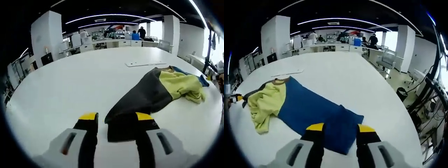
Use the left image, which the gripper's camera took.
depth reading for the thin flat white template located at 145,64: 0.399 m
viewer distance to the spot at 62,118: 0.152 m
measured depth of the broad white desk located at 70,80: 0.307 m
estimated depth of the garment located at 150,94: 0.195 m
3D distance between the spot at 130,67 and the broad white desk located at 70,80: 0.309 m
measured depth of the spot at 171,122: 0.125 m
